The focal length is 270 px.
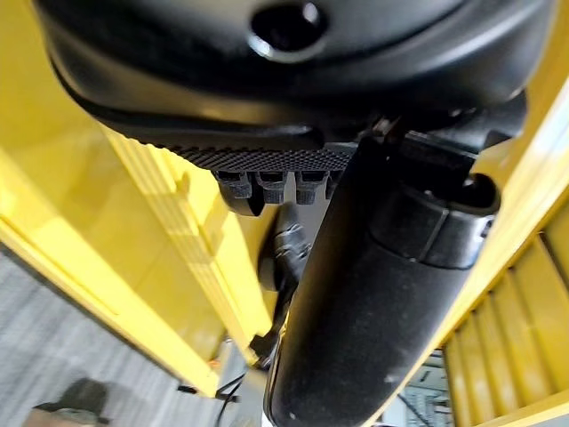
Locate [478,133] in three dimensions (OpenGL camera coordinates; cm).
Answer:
(3.6, 1.8, -5.3)

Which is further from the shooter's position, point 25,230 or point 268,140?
point 25,230

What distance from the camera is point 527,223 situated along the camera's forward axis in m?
0.281

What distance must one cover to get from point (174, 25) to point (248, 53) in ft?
0.038

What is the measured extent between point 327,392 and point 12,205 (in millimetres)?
662

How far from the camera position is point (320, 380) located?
7.7 cm

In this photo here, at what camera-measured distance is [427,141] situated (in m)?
0.054

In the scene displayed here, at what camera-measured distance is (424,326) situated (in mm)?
63

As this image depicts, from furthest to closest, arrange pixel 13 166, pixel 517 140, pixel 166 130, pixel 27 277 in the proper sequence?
pixel 27 277, pixel 13 166, pixel 517 140, pixel 166 130

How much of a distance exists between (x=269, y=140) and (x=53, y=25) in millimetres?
42

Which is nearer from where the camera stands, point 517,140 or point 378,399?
point 378,399

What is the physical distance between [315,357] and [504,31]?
79 millimetres

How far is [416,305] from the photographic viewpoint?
61 millimetres

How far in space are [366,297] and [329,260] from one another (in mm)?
12

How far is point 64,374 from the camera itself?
2.528 ft

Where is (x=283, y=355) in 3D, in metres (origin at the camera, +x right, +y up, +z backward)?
(-0.005, -0.042, -0.087)

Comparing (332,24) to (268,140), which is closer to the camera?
(332,24)

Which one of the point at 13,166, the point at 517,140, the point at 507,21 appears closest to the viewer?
the point at 507,21

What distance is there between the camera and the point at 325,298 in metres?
0.067

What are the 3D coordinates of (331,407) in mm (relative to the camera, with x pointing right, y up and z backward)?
(10, -55, -81)

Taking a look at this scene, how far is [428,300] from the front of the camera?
0.198 ft

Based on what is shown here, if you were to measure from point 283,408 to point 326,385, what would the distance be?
0.024 metres

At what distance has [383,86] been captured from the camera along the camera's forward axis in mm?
47
